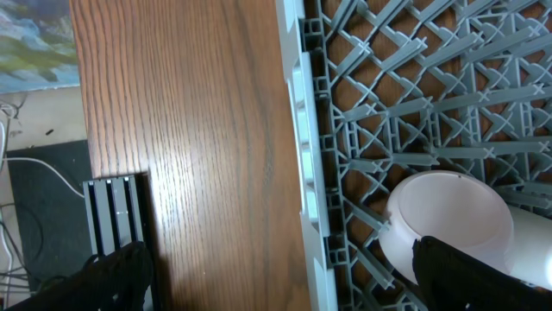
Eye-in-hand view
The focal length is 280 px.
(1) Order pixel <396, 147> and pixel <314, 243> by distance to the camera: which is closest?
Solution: pixel <314, 243>
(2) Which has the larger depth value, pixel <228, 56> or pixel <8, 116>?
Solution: pixel <8, 116>
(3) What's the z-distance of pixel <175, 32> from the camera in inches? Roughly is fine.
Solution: 13 inches
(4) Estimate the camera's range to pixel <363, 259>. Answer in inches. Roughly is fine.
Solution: 12 inches
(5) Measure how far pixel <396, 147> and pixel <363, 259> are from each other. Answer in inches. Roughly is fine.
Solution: 5 inches
